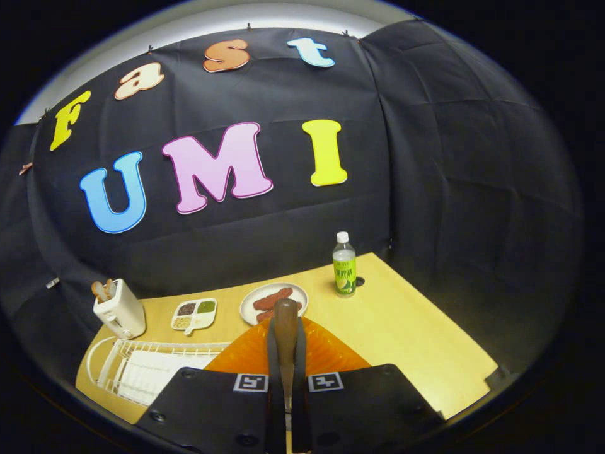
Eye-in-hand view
Between the point at (x=188, y=144) and the point at (x=449, y=203), the object deeper in the scene is the point at (x=449, y=203).
The scene depth at the point at (x=295, y=89) is 25.3 inches.
The point at (x=390, y=129) is at a depth of 31.3 inches.
The distance between the lens and the point at (x=366, y=309) is 18.5 inches.
When the point at (x=417, y=118) and the point at (x=343, y=313) are compared by distance to the camera, the closer is the point at (x=343, y=313).
From the point at (x=449, y=203) to the point at (x=366, y=309) it is 23.1 inches.
